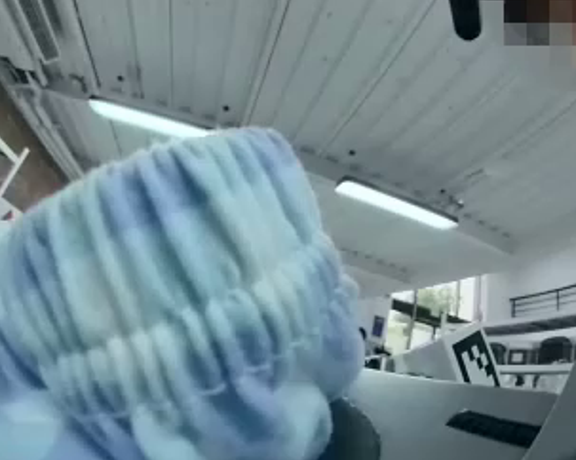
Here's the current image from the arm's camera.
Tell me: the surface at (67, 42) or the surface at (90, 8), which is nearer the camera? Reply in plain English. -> The surface at (90, 8).
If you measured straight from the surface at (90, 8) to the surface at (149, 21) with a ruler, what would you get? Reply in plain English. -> My estimate is 0.49 m.
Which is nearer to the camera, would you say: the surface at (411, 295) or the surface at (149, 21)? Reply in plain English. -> I'd say the surface at (149, 21).
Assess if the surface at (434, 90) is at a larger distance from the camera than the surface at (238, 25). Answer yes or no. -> Yes
